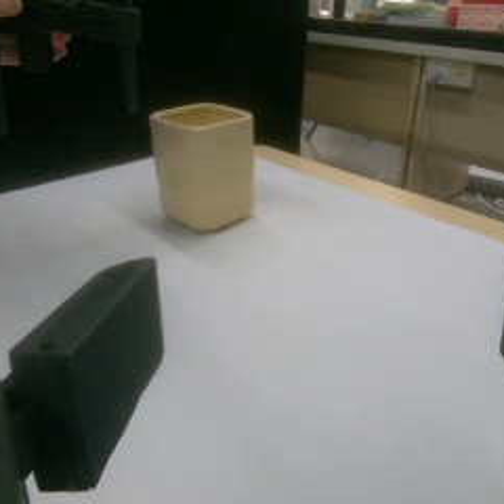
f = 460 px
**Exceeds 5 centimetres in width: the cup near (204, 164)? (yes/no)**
Yes.

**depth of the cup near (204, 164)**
417 millimetres.

